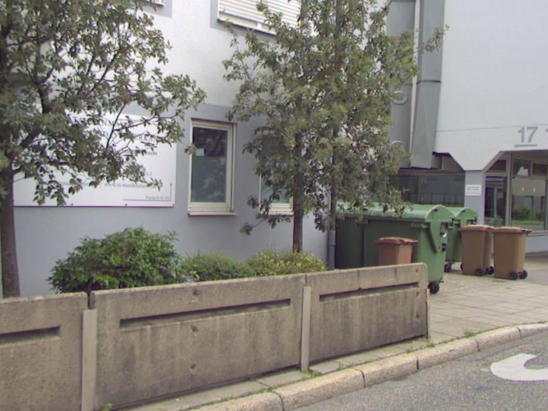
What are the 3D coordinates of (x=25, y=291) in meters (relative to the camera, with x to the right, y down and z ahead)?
(-3.01, 1.00, 7.32)

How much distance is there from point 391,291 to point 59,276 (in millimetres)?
3311

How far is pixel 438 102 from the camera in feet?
63.7

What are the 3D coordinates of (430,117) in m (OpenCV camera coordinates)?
(4.61, -2.53, 19.44)

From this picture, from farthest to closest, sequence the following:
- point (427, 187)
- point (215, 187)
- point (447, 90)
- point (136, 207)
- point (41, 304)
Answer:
point (427, 187) > point (447, 90) > point (215, 187) > point (136, 207) > point (41, 304)

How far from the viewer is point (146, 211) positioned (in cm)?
864

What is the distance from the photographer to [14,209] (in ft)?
19.8

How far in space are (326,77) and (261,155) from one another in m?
1.54

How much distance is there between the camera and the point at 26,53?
17.9 ft

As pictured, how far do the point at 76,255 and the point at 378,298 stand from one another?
3.00 metres

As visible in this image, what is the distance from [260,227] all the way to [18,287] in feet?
13.8

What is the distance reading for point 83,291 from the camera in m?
6.16

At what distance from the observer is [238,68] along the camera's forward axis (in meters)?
9.66

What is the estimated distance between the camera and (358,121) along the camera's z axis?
9.41m

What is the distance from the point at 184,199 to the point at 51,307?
8.53ft

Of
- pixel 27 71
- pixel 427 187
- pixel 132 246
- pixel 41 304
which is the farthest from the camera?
pixel 427 187

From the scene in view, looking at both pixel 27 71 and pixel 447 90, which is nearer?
pixel 27 71

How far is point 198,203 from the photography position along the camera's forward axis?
9.38 m

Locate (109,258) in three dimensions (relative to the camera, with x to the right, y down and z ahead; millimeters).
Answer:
(-1632, 501, 6047)

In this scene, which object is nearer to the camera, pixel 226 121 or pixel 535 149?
pixel 226 121

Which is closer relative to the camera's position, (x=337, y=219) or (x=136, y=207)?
(x=136, y=207)

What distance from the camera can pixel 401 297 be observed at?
658 cm

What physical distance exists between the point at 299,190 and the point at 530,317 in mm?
3441
